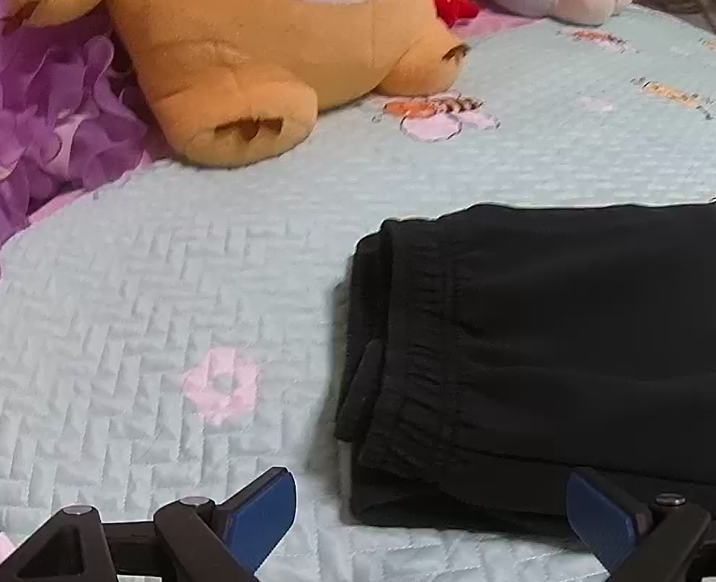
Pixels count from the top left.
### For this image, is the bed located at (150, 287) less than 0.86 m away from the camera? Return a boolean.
True

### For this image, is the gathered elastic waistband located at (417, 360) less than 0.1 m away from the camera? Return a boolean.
False

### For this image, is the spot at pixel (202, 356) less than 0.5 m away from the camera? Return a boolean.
True

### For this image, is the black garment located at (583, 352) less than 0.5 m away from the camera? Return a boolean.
True

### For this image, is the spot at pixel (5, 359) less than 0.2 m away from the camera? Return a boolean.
False

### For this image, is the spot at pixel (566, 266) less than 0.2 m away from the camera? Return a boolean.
False

